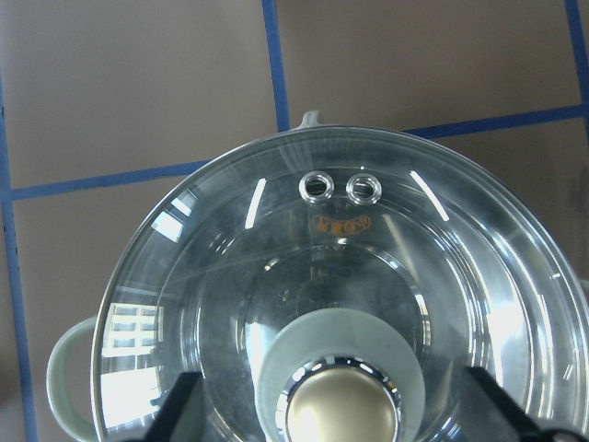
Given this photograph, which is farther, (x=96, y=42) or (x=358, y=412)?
(x=96, y=42)

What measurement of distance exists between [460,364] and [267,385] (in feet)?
0.424

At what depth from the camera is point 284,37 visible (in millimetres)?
348

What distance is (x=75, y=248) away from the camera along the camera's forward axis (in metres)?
0.353

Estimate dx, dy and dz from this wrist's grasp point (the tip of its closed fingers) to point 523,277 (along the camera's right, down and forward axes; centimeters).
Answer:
(9.8, -3.1, 4.7)

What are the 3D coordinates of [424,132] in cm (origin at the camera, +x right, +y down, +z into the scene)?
(9.9, -6.8, 33.6)

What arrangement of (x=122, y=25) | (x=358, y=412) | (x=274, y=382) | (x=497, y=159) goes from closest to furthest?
1. (x=358, y=412)
2. (x=274, y=382)
3. (x=497, y=159)
4. (x=122, y=25)

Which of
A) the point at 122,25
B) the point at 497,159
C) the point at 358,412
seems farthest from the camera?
the point at 122,25

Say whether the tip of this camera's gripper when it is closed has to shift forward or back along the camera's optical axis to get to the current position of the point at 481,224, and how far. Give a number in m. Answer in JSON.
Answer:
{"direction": "forward", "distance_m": 0.051}

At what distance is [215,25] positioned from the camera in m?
0.352

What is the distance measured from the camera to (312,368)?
15.4cm

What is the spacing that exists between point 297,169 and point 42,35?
292 millimetres

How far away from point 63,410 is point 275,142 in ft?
0.599

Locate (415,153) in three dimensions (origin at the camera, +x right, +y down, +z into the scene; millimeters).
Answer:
(56, -31, 206)

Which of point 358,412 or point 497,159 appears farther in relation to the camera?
point 497,159

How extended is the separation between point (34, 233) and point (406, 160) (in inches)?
12.39

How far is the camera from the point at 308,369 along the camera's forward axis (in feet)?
0.506

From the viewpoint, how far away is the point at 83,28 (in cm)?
36.0

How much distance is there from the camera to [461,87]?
336 millimetres

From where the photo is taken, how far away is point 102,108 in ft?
1.168

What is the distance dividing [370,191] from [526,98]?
192 mm

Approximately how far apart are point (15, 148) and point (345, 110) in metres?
0.281

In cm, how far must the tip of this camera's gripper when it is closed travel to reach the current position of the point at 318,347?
1.2

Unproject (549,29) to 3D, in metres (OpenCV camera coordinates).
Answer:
(0.197, -0.149, 0.333)

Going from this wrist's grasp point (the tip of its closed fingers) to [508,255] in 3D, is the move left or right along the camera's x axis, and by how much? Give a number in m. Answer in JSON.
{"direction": "right", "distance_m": 0.091}

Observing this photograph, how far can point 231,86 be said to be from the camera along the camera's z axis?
1.146ft
